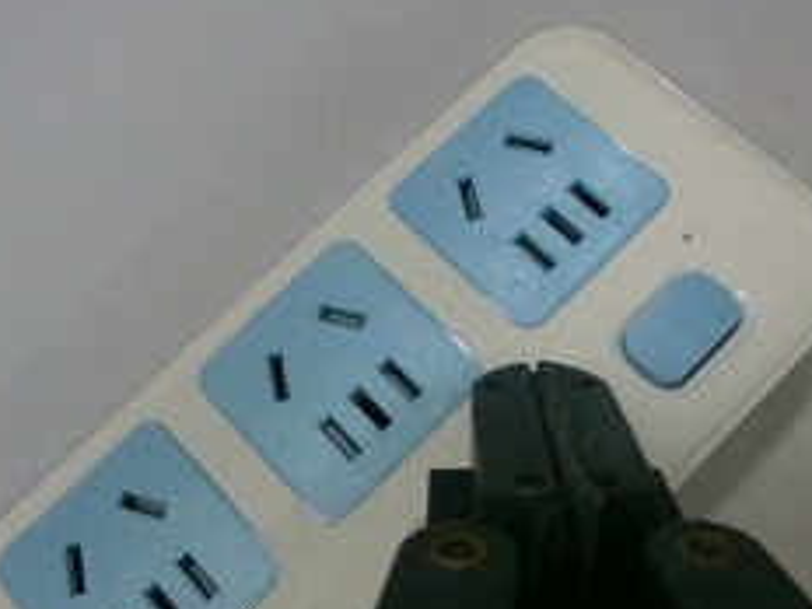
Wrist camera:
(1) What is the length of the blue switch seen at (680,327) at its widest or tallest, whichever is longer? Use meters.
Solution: 0.018 meters
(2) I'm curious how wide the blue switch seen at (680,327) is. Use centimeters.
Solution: 1.3 centimeters
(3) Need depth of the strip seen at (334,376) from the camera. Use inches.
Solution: 4.7 inches
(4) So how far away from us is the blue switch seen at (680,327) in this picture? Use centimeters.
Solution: 11.6 centimeters
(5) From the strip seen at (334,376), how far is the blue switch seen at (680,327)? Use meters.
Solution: 0.055 meters
